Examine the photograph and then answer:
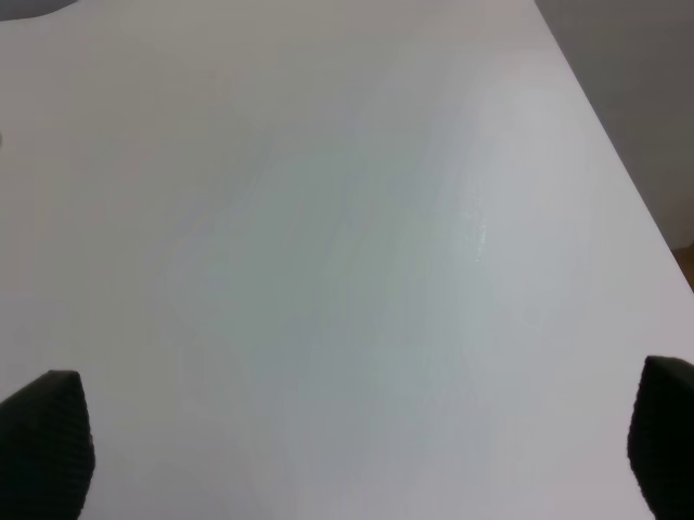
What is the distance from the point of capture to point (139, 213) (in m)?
0.436

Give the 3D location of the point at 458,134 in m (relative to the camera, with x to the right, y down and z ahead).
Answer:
(0.083, -0.095, 0.481)

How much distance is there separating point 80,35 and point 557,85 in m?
0.402

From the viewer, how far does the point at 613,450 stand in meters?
0.331

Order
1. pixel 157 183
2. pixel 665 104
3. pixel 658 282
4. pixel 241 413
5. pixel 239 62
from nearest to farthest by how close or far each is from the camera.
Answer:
pixel 241 413, pixel 658 282, pixel 157 183, pixel 239 62, pixel 665 104

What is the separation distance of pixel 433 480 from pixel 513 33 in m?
0.398

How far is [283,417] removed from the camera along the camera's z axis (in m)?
0.344

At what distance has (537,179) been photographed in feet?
1.479

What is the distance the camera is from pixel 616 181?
44.8cm

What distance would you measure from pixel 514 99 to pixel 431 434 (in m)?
0.287

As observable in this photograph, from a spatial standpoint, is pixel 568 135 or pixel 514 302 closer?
pixel 514 302

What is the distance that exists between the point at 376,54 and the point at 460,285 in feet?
0.797

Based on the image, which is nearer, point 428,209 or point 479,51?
point 428,209

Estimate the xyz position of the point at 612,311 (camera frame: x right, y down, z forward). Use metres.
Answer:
(0.155, 0.027, 0.382)

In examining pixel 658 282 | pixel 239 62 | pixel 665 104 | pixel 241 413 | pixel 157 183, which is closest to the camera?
pixel 241 413

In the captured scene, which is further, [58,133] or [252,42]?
[252,42]

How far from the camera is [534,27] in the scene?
56.5cm

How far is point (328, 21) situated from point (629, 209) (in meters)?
0.305

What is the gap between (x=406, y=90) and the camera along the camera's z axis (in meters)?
0.514

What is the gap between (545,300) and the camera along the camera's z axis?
388mm

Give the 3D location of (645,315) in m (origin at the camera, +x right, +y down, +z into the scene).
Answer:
(0.174, 0.030, 0.381)

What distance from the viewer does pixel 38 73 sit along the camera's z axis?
53.4 cm

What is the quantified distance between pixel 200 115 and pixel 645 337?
0.344 metres
